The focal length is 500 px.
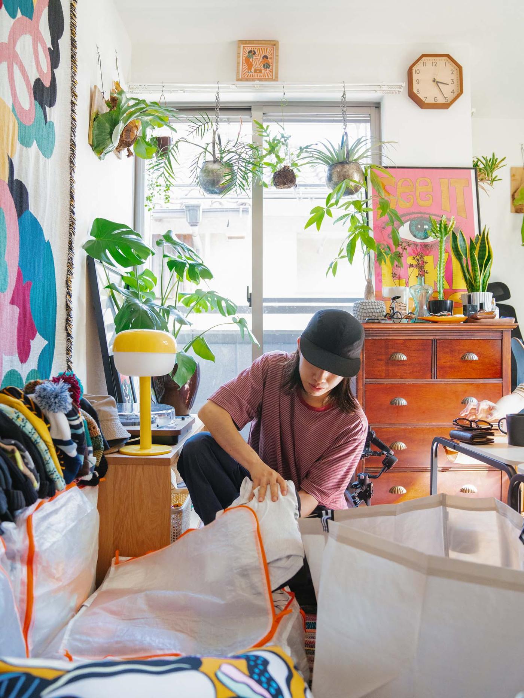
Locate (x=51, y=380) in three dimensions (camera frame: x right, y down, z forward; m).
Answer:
(-0.59, 0.09, 1.39)

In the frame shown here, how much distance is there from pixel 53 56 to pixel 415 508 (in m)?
2.02

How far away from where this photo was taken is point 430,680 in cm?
68

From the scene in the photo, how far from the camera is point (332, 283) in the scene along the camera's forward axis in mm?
3430

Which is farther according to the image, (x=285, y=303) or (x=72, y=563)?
(x=285, y=303)

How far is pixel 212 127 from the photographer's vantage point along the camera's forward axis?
10.9 feet

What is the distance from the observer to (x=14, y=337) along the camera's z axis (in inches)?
62.5

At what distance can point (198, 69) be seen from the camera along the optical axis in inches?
127

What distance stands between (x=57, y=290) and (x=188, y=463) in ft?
2.92

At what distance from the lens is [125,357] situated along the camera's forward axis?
1.58 meters

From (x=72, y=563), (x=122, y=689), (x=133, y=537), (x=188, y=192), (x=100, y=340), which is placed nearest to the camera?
(x=122, y=689)

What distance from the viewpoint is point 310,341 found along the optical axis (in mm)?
1520

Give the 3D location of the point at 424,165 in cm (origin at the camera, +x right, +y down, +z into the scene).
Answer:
(105, -118, 320)

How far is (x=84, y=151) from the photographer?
230 cm

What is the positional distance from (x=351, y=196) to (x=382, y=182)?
230 mm

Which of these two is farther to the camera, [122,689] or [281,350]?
[281,350]

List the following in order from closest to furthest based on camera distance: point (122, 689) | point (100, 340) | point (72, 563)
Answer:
point (122, 689) < point (72, 563) < point (100, 340)

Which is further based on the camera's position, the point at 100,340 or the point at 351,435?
the point at 100,340

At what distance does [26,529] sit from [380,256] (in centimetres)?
255

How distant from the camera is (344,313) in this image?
60.9 inches

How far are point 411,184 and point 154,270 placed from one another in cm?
180

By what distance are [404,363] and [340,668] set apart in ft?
6.58

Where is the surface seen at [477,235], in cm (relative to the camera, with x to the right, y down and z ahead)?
(129, -68, 296)
